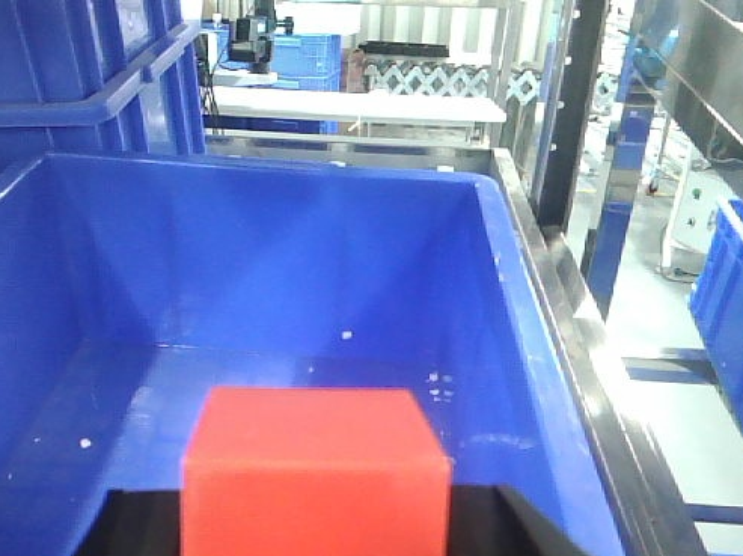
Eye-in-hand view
(1) What's the vertical misalignment between the gripper heading and the red block, seen in the wrist cam, in meters? Roughly is fine.
Solution: 0.02 up
